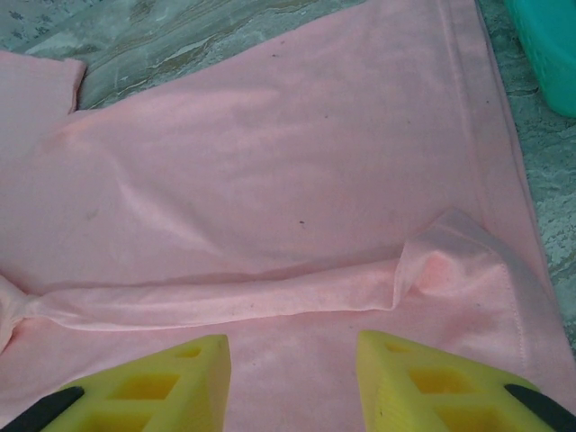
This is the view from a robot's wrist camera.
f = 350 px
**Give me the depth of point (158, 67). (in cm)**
The depth is 33.4 centimetres.

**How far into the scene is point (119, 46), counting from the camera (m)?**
Depth: 0.365 metres.

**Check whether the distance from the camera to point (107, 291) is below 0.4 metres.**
yep

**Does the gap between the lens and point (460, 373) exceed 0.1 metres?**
nope

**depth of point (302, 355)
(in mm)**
223 millimetres from the camera.

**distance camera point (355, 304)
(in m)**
Maybe 0.217 metres.

